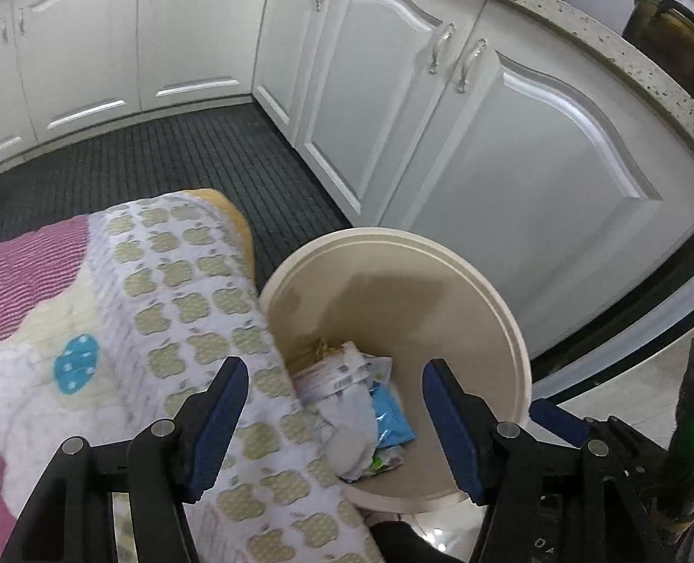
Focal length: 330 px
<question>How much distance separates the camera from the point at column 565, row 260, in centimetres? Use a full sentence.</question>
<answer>The point at column 565, row 260 is at a depth of 41.6 cm.</answer>
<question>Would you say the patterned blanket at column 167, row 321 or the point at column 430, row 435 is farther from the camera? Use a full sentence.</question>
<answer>Between the point at column 430, row 435 and the patterned blanket at column 167, row 321, the one that lies farther from the camera is the point at column 430, row 435.</answer>
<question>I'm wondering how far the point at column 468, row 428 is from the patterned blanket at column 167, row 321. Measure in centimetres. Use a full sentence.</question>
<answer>Taking depth into account, the patterned blanket at column 167, row 321 and the point at column 468, row 428 are 15.0 cm apart.</answer>
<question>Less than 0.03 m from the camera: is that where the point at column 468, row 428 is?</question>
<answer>no</answer>
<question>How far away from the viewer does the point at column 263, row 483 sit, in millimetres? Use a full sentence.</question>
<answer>The depth of the point at column 263, row 483 is 127 mm.</answer>
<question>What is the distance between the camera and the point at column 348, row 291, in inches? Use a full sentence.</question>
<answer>From the lens, the point at column 348, row 291 is about 15.0 in away.</answer>
